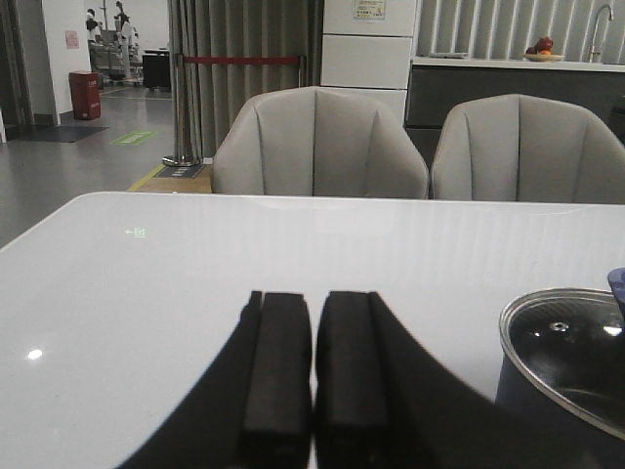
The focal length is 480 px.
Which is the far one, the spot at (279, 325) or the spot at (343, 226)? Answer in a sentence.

Between the spot at (343, 226) and the spot at (279, 325), the one that lies farther from the camera is the spot at (343, 226).

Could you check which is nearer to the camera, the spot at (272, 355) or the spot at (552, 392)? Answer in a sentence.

Weighing the spot at (272, 355) against the spot at (552, 392) for camera distance, the nearer is the spot at (272, 355).

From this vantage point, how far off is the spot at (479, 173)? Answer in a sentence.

From the viewpoint of this photo, the spot at (479, 173) is 45.7 inches away.

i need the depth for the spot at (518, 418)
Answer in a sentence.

The spot at (518, 418) sits 2.9 inches from the camera.

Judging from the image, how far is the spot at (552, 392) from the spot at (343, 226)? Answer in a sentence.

A straight line from the spot at (552, 392) to the spot at (343, 226) would be 19.4 inches long.

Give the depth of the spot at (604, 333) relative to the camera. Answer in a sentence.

The spot at (604, 333) has a depth from the camera of 14.9 inches.

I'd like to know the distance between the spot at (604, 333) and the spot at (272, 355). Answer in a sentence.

From the spot at (604, 333) to the spot at (272, 355) it is 14.9 inches.

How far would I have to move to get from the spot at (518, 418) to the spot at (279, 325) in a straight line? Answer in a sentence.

A straight line from the spot at (518, 418) to the spot at (279, 325) would be 1.8 inches long.

